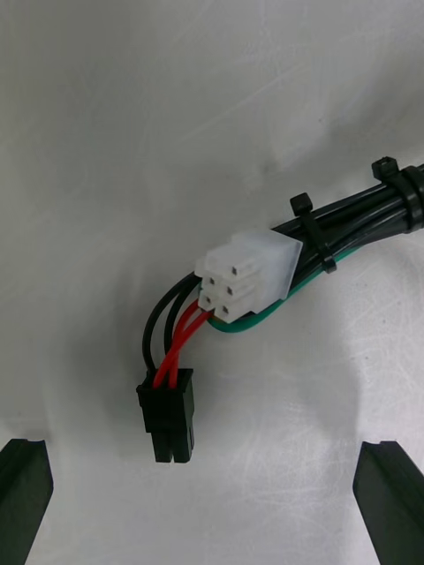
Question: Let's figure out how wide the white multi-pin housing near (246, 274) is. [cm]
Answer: 1.7 cm, roughly.

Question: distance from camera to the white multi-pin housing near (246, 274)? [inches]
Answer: That's 2.5 in.

